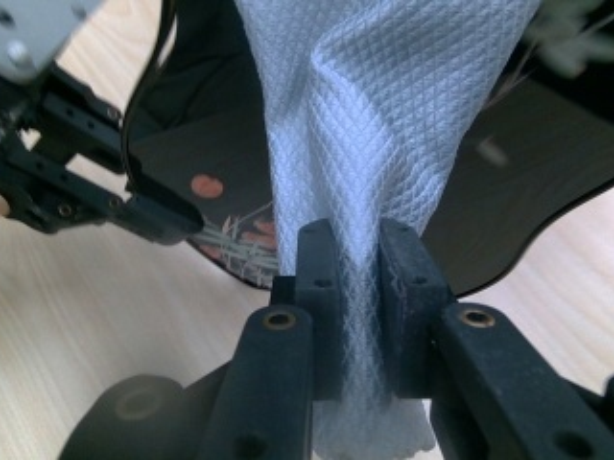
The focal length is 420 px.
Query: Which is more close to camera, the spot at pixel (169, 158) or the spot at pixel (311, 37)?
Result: Closer: the spot at pixel (311, 37)
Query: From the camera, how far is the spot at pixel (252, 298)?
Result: Roughly 0.288 meters from the viewpoint.
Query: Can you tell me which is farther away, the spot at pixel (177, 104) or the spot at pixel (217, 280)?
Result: The spot at pixel (217, 280), I'd say.
